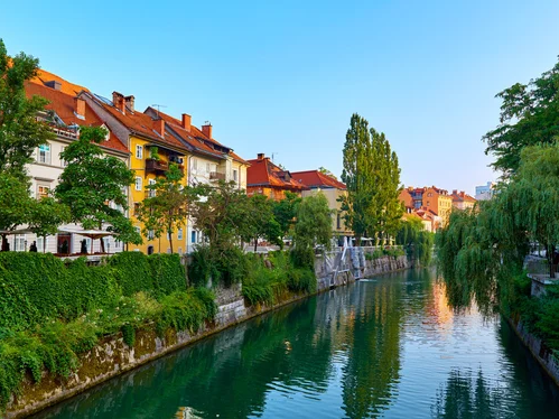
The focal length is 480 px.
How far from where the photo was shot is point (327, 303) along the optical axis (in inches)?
1488

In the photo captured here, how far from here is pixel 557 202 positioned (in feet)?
51.3

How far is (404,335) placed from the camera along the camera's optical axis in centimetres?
2536

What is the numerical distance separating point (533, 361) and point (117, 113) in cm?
2988

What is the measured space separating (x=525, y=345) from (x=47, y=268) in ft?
65.8

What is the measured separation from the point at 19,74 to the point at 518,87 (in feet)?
89.7

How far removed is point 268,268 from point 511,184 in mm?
19761

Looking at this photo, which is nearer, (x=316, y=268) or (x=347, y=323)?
(x=347, y=323)

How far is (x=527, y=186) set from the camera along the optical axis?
655 inches

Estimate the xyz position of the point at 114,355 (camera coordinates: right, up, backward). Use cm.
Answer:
(-586, -520, -1696)

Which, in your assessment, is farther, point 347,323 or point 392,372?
point 347,323

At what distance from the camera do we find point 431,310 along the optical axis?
33.0 metres

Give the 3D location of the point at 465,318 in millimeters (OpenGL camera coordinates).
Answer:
(11234, -6610, -29673)

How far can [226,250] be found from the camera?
26.3m

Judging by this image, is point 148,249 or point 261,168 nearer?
point 148,249

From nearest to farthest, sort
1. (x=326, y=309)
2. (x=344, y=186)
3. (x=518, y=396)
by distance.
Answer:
(x=518, y=396) < (x=326, y=309) < (x=344, y=186)

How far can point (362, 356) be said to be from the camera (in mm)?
21358

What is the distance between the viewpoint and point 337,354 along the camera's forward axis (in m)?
21.8

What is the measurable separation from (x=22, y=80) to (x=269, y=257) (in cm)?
2111

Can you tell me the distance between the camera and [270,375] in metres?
18.5

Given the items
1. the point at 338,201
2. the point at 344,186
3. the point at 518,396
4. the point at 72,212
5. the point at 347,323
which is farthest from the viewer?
the point at 344,186

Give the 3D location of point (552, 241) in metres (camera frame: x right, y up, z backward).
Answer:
(8.81, -1.03, -15.95)

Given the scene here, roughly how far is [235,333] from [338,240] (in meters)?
42.6
